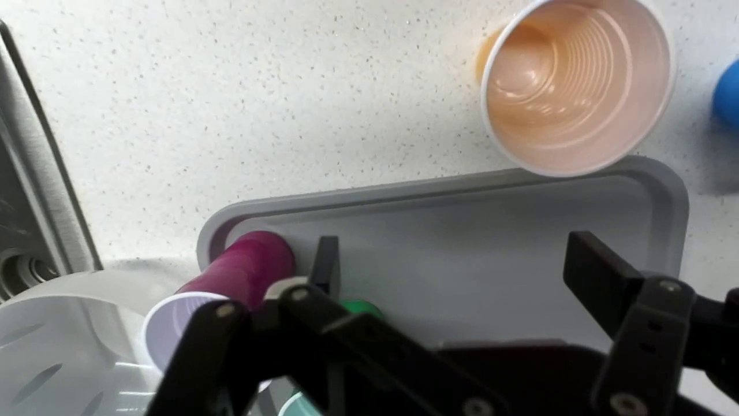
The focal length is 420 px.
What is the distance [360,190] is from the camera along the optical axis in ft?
1.165

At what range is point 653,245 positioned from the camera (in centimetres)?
36.4

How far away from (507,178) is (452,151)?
0.050 metres

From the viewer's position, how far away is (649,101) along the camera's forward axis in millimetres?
215

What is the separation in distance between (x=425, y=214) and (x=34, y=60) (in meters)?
0.334

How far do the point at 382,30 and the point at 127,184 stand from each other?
0.255 m

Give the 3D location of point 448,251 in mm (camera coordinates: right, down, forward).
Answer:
(68, 43, 378)

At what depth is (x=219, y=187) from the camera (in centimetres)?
36.6

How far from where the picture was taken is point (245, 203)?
13.92 inches

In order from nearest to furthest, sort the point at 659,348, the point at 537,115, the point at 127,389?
the point at 659,348, the point at 537,115, the point at 127,389

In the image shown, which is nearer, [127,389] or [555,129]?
[555,129]

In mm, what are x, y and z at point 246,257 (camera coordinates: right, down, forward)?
(-99, 42, 327)

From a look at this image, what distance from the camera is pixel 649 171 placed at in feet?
1.083

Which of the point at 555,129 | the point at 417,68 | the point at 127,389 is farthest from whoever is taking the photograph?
the point at 127,389

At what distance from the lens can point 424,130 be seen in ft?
1.110

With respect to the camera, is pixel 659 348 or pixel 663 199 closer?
pixel 659 348

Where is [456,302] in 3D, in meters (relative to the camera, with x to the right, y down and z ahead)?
(0.079, 0.094, 0.399)

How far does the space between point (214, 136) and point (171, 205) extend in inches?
3.12

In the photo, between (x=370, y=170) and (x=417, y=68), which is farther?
(x=370, y=170)

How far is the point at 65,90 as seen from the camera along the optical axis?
13.30 inches

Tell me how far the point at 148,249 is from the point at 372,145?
9.17 inches

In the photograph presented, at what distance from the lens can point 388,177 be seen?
35.6 centimetres

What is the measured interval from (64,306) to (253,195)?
220 mm
